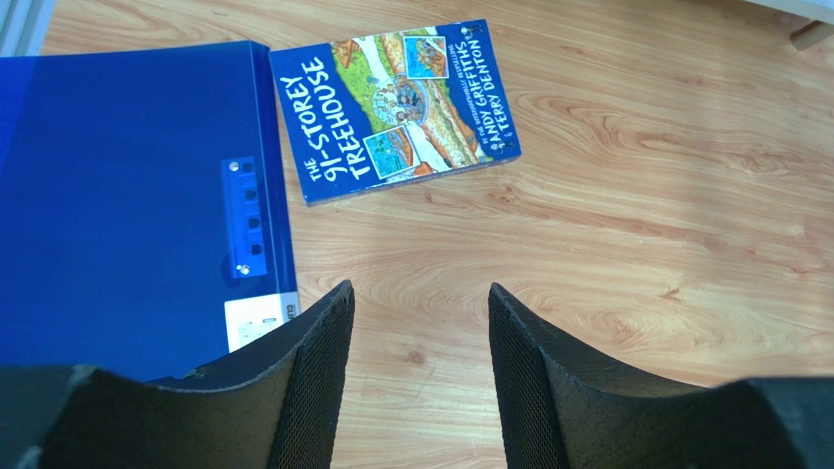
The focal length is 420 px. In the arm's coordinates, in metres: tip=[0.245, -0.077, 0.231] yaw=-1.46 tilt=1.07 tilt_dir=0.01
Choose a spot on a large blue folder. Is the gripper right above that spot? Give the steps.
Large blue folder: at (118, 196)
Going straight down, the gripper lands at: (375, 308)
Gap right in the picture ≈ -0.208 m
Gap up in the picture ≈ 0.085 m
Picture right, in the arm's axes = (cos(yaw), sin(yaw)) = (cos(-1.46), sin(-1.46)) = (0.111, -0.994)
Picture up, in the arm's axes = (-sin(yaw), cos(yaw)) = (0.994, 0.111)
Move = gap right × picture right + gap up × picture up = -0.208 × (0.111, -0.994) + 0.085 × (0.994, 0.111) = (0.061, 0.216) m
Goal = tip + move = (0.245, -0.077) + (0.061, 0.216) = (0.306, 0.139) m
Length of the move = √(0.061² + 0.216²) = 0.224 m
Lined up (within 0.02 m)? 0.224 ≥ 0.02, so no
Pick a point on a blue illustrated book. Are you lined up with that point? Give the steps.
Blue illustrated book: at (392, 107)
Going straight down, the gripper lands at: (375, 308)
Gap right in the picture ≈ 0.007 m
Gap up in the picture ≈ 0.170 m
Picture right, in the arm's axes = (cos(yaw), sin(yaw)) = (cos(-1.46), sin(-1.46)) = (0.111, -0.994)
Picture up, in the arm's axes = (-sin(yaw), cos(yaw)) = (0.994, 0.111)
Move = gap right × picture right + gap up × picture up = 0.007 × (0.111, -0.994) + 0.170 × (0.994, 0.111) = (0.170, 0.012) m
Goal = tip + move = (0.245, -0.077) + (0.170, 0.012) = (0.415, -0.065) m
Length of the move = √(0.170² + 0.012²) = 0.170 m
Lined up (within 0.02 m)? 0.170 ≥ 0.02, so no
